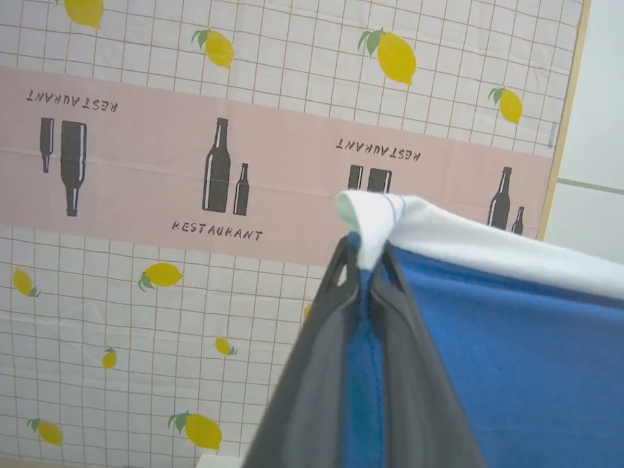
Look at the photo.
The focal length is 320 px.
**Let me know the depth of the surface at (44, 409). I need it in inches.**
28.4 in or so.

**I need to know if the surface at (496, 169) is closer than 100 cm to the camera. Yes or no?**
Yes.

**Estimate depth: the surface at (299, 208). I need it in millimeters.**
643 mm from the camera.

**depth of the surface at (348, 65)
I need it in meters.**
It's about 0.593 m away.

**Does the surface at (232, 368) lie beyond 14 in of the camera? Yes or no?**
Yes.

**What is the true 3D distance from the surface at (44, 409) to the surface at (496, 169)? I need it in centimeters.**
109.3 cm or so.

